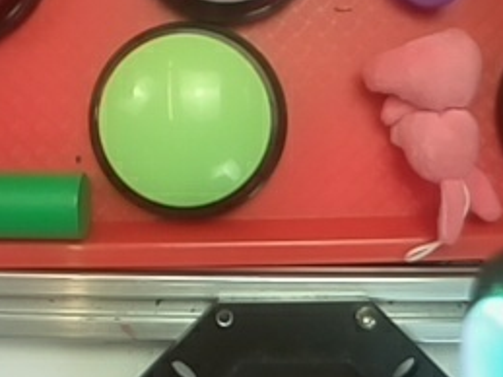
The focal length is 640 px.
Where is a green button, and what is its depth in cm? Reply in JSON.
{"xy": [185, 119], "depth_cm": 25.9}
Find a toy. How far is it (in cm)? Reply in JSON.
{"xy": [437, 109], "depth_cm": 26.2}
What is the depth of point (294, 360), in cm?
26.3
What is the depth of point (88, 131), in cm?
29.1
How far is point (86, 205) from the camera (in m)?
0.277
